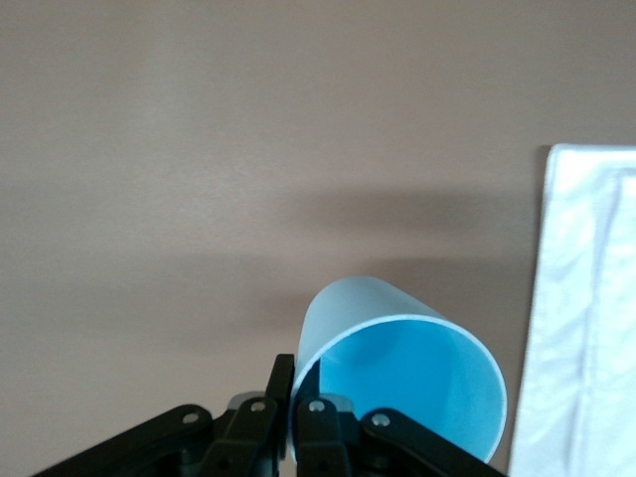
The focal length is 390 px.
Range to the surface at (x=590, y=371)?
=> 29.7 cm
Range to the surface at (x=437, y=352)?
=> 19.3 cm
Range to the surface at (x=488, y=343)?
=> 29.9 cm
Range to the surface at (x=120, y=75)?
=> 28.5 cm
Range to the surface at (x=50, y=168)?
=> 29.2 cm
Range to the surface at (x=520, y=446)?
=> 30.4 cm
